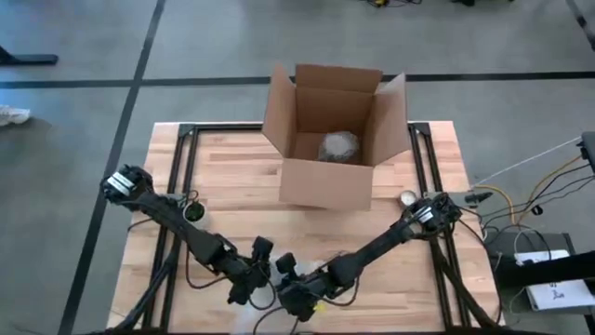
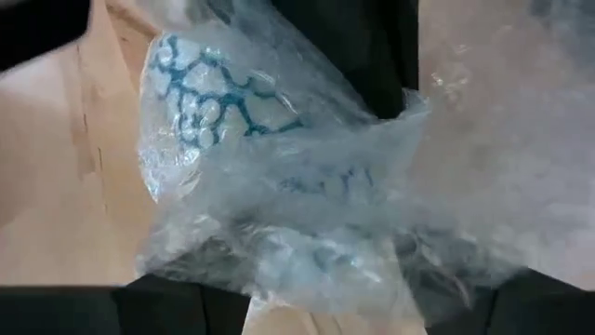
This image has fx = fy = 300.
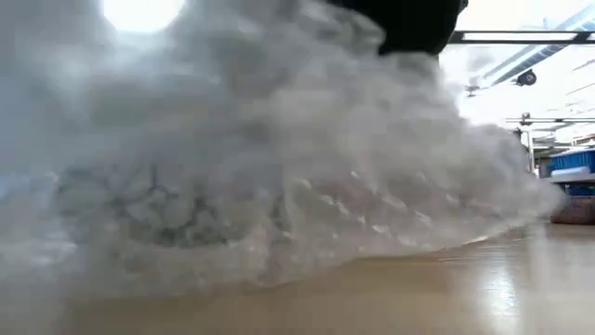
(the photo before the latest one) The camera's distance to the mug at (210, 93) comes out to 8.3 cm.
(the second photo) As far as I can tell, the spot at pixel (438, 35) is 19.1 cm from the camera.
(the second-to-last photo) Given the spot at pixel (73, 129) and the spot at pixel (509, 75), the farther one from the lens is the spot at pixel (73, 129).
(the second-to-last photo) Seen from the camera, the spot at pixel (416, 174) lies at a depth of 17.6 cm.
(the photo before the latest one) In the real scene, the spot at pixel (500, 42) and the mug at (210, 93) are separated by 18.8 cm, point to point.
